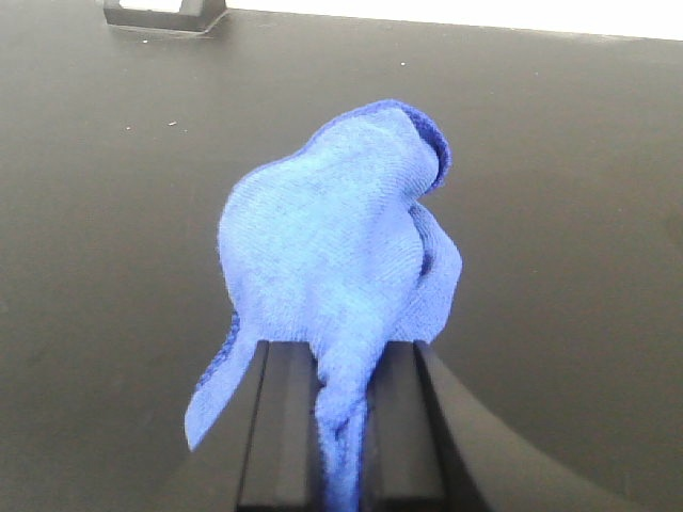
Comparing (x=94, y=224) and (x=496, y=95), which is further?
(x=496, y=95)

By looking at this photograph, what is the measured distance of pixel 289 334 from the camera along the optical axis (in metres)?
0.12

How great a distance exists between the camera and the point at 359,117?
16.9 cm

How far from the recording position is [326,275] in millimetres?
128

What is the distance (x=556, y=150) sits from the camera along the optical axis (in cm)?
52.0

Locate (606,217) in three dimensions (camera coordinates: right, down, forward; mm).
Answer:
(224, -18, 448)

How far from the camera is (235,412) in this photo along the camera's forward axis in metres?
0.09

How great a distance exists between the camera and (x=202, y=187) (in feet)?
1.59

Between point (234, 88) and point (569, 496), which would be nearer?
point (569, 496)

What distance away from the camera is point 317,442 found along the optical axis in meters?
0.09

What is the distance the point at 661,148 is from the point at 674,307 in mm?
211

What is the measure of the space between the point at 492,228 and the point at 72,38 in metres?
0.62

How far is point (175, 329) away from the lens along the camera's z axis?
37.1 cm

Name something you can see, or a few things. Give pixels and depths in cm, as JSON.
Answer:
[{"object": "blue cloth", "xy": [336, 257], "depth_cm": 13.0}]

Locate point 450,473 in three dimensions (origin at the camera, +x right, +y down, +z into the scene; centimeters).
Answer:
(1.6, 3.4, 7.7)

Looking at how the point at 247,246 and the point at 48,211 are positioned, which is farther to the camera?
the point at 48,211

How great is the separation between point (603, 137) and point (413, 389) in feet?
1.71

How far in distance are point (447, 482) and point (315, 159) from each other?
3.99 inches
